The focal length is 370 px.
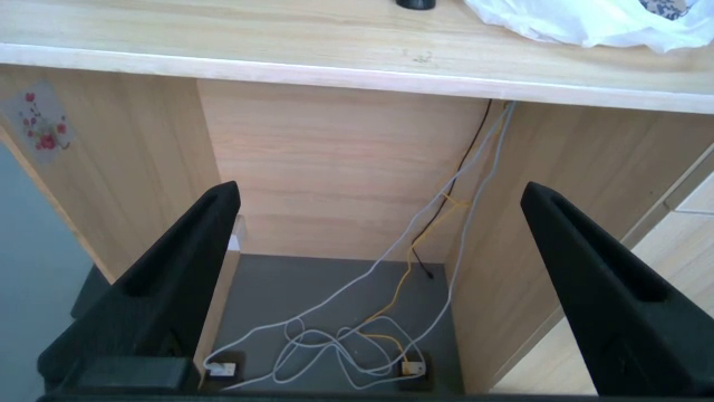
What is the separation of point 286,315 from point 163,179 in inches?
24.74

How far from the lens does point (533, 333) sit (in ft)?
2.447

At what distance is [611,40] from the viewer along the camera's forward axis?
37.3cm

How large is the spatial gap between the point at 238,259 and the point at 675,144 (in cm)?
120.3

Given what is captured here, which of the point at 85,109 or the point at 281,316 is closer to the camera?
the point at 85,109

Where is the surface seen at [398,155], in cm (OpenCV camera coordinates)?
(10.3, -13.6, 102.2)

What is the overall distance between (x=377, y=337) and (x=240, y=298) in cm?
46.7

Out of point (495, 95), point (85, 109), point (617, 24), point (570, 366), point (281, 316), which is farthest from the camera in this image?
point (281, 316)

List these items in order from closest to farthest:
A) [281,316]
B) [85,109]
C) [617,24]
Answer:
[617,24]
[85,109]
[281,316]

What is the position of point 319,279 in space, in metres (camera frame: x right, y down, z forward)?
(-0.144, 0.257, 1.299)

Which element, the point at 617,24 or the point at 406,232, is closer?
the point at 617,24

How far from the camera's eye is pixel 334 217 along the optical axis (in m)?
1.204

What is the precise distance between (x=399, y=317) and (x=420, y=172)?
49.0 cm

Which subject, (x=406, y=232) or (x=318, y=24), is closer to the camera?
(x=318, y=24)

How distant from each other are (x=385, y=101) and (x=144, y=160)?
536 millimetres

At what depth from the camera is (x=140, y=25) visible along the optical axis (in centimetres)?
35.1

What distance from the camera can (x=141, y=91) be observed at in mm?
665

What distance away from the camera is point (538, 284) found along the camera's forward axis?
2.424 feet

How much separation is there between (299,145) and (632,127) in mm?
725

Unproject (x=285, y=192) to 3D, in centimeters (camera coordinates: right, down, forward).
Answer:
(-23.1, -4.0, 113.1)

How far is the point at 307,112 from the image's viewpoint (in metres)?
0.930

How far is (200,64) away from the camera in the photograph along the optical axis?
1.001 feet

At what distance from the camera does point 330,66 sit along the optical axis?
30.9 cm
